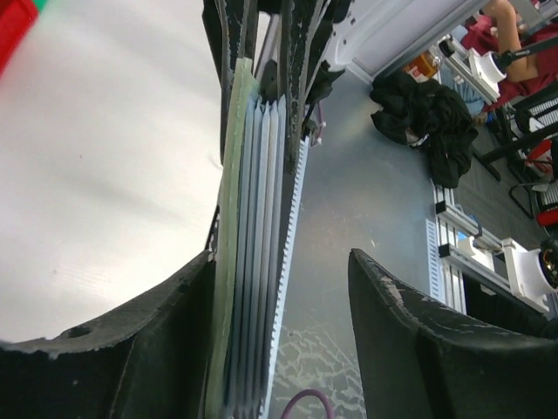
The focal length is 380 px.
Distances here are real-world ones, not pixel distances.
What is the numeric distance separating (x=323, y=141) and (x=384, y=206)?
180 millimetres

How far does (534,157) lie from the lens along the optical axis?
3.765 m

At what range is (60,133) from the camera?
426mm

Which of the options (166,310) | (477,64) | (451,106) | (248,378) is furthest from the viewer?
(477,64)

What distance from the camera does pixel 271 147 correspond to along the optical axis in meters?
0.116

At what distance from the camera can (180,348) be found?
0.314ft

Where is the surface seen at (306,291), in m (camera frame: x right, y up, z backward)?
(0.040, -0.120, -0.549)

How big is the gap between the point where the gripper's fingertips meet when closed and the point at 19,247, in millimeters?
329

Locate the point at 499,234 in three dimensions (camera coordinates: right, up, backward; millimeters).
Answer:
(1819, -205, -3059)

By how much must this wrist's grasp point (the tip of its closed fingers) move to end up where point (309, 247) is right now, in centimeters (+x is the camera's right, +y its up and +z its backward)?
(4.6, -4.0, -43.6)

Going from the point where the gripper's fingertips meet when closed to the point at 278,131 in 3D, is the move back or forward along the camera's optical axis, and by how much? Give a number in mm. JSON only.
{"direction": "back", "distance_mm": 31}

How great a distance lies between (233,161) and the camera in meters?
0.113

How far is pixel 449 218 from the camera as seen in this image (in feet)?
2.822

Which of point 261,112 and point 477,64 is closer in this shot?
point 261,112

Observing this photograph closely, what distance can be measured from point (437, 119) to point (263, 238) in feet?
2.818

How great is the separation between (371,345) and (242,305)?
3.9 cm

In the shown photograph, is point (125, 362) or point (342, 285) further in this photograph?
point (342, 285)

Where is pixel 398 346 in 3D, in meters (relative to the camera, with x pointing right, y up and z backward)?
(0.026, -0.030, -0.083)

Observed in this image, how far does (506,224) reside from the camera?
10.581 feet

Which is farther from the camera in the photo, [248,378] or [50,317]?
[50,317]

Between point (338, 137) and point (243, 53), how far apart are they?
629 millimetres

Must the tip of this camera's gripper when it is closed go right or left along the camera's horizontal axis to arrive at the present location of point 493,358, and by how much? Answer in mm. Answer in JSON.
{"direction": "right", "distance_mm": 25}

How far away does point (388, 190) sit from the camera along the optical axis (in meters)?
0.777

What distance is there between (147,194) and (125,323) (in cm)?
40.4

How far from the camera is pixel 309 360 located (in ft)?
1.661

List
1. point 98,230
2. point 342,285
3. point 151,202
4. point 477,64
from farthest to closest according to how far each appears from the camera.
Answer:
point 477,64
point 342,285
point 151,202
point 98,230

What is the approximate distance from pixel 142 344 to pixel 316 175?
60.0 cm
